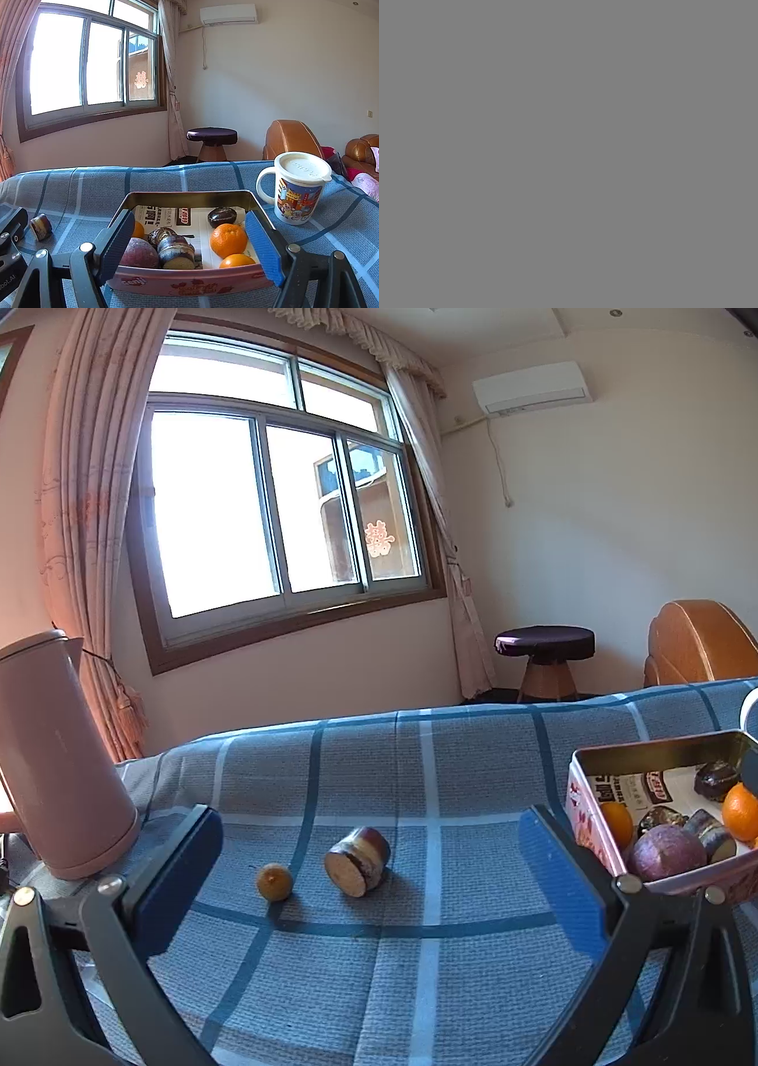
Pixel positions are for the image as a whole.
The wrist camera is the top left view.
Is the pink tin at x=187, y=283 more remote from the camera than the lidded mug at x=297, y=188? nope
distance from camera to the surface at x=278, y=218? approximately 26.0 cm
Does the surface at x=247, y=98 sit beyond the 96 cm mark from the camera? yep
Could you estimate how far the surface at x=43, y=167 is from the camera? approximately 89.1 cm
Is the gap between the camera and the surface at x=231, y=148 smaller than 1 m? nope
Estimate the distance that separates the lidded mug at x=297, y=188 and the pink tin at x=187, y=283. approximately 18.8 cm
